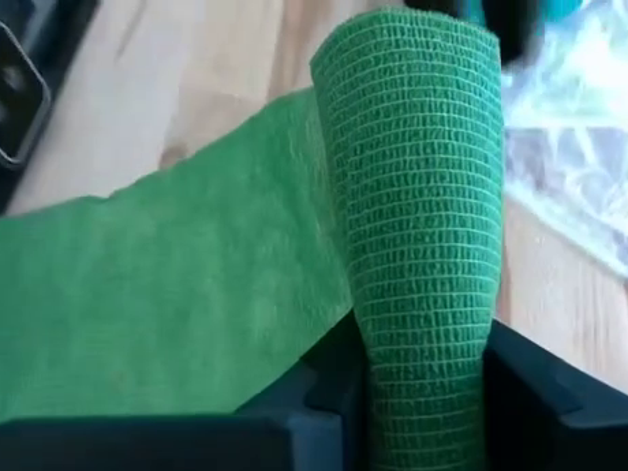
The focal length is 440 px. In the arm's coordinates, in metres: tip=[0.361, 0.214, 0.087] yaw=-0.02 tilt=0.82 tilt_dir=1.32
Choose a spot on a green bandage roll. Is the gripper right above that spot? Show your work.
Green bandage roll: at (414, 205)
Going straight down, the gripper lands at: (420, 322)
Error right in the picture ~ -0.012 m
Error up in the picture ~ 0.011 m
Picture right, in the arm's axes = (cos(yaw), sin(yaw)) = (cos(-0.02), sin(-0.02)) = (1.000, -0.020)
Picture up, in the arm's axes = (-sin(yaw), cos(yaw)) = (0.020, 1.000)
Move = error right * picture right + error up * picture up = -0.012 * (1.000, -0.020) + 0.011 * (0.020, 1.000) = (-0.012, 0.011) m
New position = tip + move = (0.361, 0.214) + (-0.012, 0.011) = (0.349, 0.225) m
Length of the move = sqrt((-0.012)**2 + 0.011**2) = 0.016 m
Lined up (within 0.02 m)? 0.016 < 0.02, so yes
